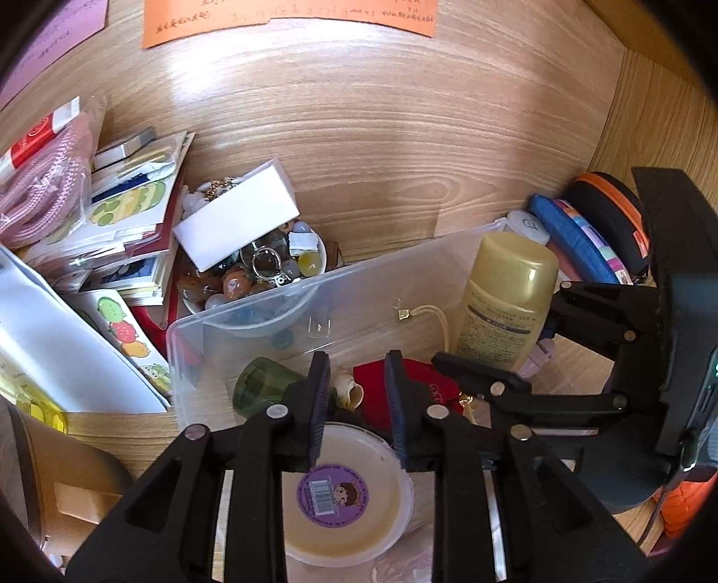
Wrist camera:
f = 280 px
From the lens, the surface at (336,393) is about 16.4 centimetres away.
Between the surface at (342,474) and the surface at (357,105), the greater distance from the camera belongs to the surface at (357,105).
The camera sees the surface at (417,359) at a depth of 20.2 centimetres.
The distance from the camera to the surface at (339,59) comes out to 14.1 centimetres.
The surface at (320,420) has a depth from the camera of 8.4 centimetres.
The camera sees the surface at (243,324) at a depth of 14.9 centimetres.
